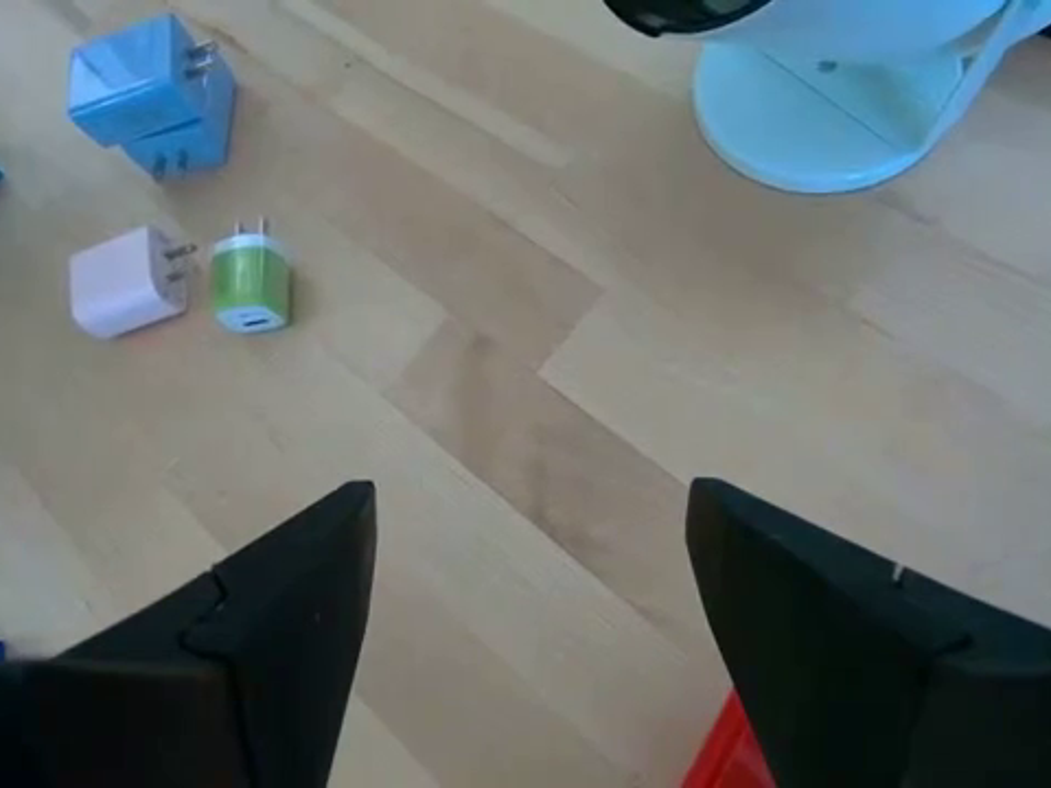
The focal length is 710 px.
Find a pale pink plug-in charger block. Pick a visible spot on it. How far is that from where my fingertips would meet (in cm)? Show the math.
Where the fingertips would meet: pixel (545, 512), depth ≈ 10.9 cm
Pale pink plug-in charger block: pixel (130, 287), depth ≈ 32.3 cm
Forward = object depth − fingertip depth = 32.3 − 10.9 = 21.4 cm
Right of the fingertips ≈ -16.8 cm
Down from the fingertips ≈ -6.6 cm
Total distance = √(forward² + right² + down²) = √(21.4² + (-16.8)² + (-6.6)²) = 28.0 cm
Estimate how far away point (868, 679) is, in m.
0.07
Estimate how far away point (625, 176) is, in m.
0.31
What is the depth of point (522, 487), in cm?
28.0
